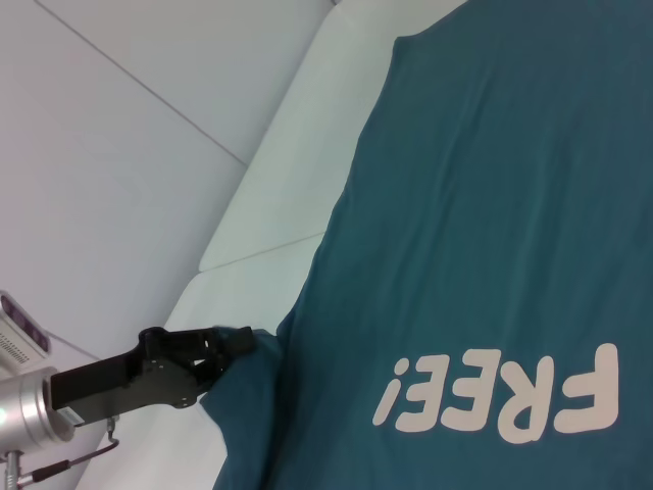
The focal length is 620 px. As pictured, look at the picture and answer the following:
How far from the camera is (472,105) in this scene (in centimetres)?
57.2

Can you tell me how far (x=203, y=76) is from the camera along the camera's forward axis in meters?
1.004

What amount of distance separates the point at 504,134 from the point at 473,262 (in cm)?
12.7

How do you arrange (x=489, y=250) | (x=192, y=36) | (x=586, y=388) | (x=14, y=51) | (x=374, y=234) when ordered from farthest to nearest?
(x=192, y=36), (x=14, y=51), (x=374, y=234), (x=489, y=250), (x=586, y=388)

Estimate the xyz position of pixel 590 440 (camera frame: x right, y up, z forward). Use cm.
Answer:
(12.5, -9.4, 30.4)

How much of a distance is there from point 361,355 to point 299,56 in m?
0.763

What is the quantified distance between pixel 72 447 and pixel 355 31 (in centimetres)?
73.5

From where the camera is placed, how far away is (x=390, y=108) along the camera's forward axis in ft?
2.319

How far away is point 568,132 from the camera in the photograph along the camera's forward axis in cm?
44.6

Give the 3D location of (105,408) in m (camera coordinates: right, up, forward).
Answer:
(-0.171, -0.122, 0.471)

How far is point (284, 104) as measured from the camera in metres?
1.058

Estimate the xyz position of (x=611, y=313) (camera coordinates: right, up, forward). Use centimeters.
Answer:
(15.0, -3.5, 33.4)

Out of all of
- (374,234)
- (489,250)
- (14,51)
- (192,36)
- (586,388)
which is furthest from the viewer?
(192,36)

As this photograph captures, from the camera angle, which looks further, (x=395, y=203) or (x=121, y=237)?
(x=121, y=237)

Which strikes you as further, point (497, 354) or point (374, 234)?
point (374, 234)

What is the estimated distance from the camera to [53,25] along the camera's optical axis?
877 mm

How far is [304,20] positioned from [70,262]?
0.590m

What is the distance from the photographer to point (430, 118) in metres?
0.623

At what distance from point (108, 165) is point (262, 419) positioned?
0.554m

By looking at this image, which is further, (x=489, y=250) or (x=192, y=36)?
(x=192, y=36)

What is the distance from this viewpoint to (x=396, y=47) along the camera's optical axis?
77.4cm

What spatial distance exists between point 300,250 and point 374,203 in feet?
0.381

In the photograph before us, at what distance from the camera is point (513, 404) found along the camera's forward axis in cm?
35.0
